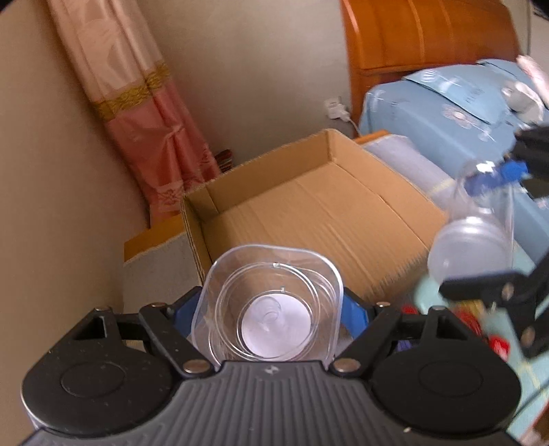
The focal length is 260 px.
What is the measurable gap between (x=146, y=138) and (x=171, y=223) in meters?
0.35

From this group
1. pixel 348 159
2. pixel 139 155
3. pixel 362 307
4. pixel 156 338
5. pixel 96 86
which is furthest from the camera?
pixel 139 155

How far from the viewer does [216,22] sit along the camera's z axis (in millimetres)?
674

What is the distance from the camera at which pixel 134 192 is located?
26.69 inches

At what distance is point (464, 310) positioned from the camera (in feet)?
0.62

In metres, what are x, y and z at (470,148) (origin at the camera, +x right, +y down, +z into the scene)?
(0.567, -0.236, 0.540)

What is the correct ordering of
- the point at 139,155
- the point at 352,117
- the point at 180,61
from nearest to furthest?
the point at 139,155 < the point at 180,61 < the point at 352,117

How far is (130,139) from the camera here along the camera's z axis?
58.2 cm

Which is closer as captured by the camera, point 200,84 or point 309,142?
point 309,142

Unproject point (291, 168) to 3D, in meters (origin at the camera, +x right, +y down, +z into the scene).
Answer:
(0.030, -0.096, 0.388)

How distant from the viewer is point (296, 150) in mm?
370

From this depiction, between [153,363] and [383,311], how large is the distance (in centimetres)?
8.4

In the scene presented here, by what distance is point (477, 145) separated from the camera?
540 mm

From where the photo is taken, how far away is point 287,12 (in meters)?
0.71

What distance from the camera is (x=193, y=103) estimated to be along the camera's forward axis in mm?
863

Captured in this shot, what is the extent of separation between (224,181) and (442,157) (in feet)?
2.18

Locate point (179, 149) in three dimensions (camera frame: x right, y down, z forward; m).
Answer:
(-0.260, -0.230, 0.665)

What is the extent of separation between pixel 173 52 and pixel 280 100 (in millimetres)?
489

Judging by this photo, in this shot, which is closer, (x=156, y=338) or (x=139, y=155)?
(x=156, y=338)

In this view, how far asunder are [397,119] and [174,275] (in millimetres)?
848

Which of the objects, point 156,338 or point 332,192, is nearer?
point 156,338

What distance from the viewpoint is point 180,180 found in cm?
67.9

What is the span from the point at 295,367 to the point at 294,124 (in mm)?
1157
